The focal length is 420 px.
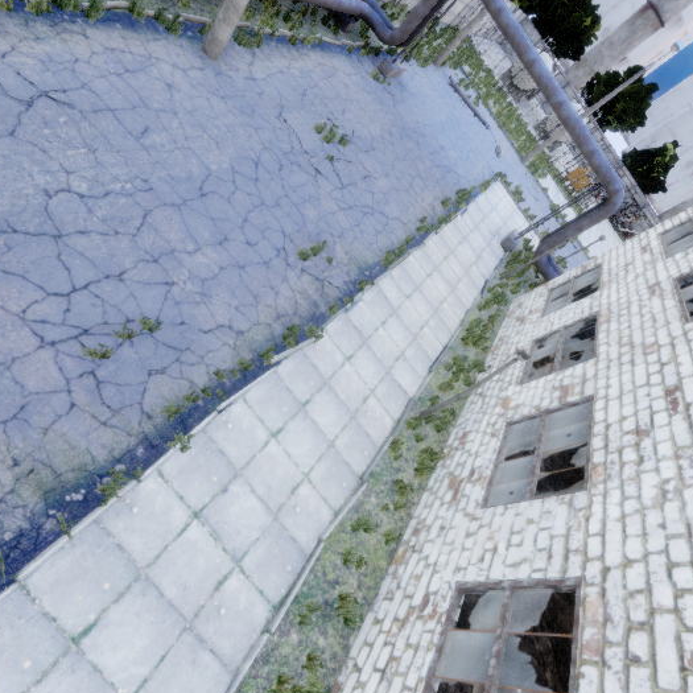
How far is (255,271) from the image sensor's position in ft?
31.3

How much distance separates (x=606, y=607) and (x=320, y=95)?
639 inches

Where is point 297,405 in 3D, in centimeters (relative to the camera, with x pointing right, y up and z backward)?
(-102, -123, -878)

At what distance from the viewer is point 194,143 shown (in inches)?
390

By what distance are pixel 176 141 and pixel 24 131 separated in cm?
299

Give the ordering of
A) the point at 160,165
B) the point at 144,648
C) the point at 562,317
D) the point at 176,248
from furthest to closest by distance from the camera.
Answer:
the point at 562,317 > the point at 160,165 > the point at 176,248 > the point at 144,648

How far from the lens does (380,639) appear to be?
282 inches

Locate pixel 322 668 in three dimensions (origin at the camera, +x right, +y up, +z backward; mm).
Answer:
(-366, -4933, -6542)

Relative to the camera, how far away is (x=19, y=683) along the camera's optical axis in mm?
4709

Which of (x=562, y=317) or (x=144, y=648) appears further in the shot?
(x=562, y=317)

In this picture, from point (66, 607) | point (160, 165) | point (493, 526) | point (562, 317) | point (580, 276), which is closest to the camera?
point (66, 607)

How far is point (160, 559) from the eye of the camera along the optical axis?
19.9ft

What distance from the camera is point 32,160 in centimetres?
717

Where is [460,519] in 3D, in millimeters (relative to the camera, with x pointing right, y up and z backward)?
(2261, -3444, -8491)

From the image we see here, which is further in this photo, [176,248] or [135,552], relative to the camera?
[176,248]

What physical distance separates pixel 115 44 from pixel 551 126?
4165 centimetres

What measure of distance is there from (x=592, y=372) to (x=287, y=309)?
7.25 m

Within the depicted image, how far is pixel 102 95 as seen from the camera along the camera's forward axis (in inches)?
343

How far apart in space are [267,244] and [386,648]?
8.42m

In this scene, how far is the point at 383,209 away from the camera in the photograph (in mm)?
14701

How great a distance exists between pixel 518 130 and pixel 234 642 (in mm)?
39834

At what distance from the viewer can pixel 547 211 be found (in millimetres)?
30902
